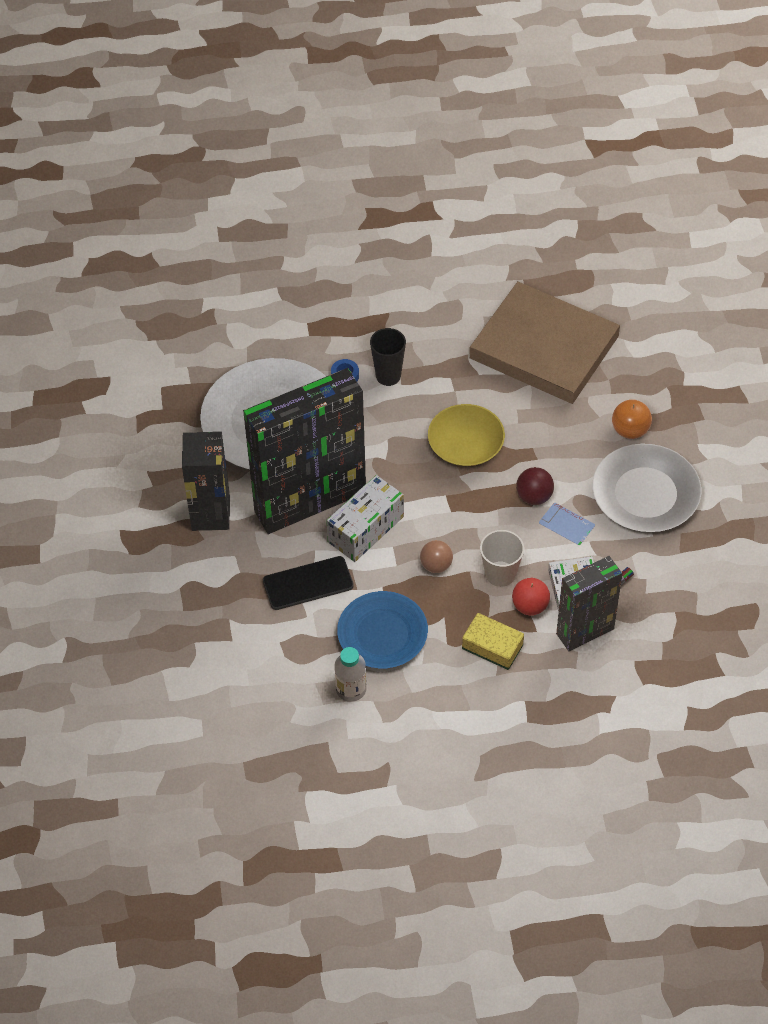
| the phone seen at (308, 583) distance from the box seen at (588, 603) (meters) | 0.50 |
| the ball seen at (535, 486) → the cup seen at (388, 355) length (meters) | 0.37 |
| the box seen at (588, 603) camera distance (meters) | 3.38 |
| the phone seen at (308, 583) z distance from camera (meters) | 3.56 |
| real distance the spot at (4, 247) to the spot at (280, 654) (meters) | 1.09 |
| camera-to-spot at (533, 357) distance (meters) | 3.80 |
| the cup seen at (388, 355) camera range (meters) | 3.73 |
